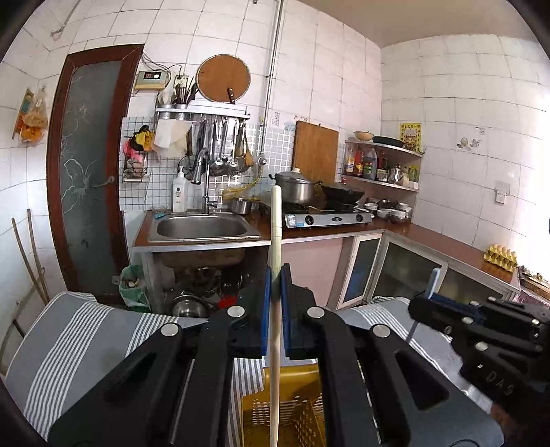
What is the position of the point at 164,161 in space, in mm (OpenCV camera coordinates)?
(-682, -361, 1149)

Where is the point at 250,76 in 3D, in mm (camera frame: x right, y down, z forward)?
(-165, -975, 1208)

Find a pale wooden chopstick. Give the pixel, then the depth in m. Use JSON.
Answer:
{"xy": [276, 220], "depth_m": 0.138}

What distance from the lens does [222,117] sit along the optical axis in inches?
46.84

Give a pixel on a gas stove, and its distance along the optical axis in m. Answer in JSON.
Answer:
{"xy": [327, 217], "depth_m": 1.185}

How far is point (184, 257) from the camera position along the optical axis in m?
0.882

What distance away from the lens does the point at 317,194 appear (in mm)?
1557

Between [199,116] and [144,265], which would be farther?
[199,116]

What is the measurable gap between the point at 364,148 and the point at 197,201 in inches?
57.37

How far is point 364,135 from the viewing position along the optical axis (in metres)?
1.589

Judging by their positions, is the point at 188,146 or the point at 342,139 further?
the point at 342,139

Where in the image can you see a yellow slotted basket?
[303, 413]

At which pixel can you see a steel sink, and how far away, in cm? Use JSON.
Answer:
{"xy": [203, 229], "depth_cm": 105.6}

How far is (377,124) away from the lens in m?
1.881

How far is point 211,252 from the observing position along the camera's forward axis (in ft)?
3.029

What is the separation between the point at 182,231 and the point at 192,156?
477 mm

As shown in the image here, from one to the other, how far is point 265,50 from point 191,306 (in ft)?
5.874

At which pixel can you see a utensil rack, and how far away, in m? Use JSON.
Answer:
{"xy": [206, 110], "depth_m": 1.110}

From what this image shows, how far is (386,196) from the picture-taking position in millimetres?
1924

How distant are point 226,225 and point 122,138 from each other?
0.862 m

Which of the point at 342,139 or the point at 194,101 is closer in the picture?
the point at 194,101

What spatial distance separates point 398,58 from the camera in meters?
1.503
